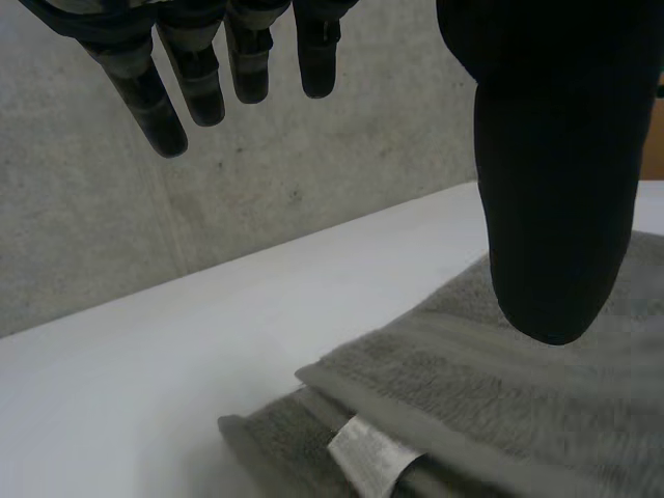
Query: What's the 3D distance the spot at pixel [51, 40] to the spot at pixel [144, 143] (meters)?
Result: Somewhere around 0.155 meters.
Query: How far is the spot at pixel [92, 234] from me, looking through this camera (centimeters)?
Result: The spot at pixel [92, 234] sits about 55.9 centimeters away.
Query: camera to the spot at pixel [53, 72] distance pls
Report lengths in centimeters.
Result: Somewhere near 50.9 centimeters.
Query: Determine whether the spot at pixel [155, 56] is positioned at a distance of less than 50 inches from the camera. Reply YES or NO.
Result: YES.
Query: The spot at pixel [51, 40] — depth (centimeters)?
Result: Around 50.3 centimeters.
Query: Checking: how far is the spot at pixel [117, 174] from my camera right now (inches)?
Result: Approximately 22.2 inches.
